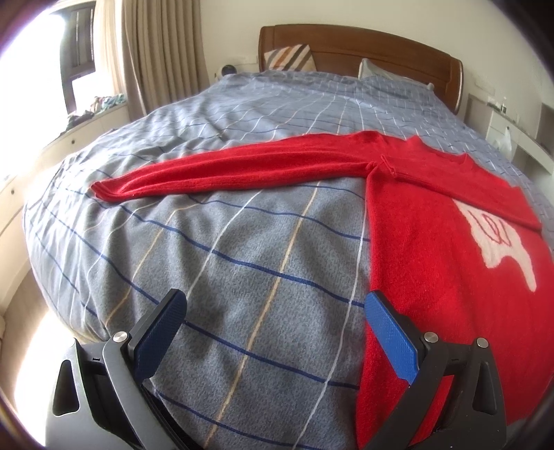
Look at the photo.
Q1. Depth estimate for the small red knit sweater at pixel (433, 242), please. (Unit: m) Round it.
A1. approx. 0.14 m

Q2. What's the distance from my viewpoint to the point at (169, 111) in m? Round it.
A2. approx. 0.52 m

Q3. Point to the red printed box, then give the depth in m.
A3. no red printed box visible

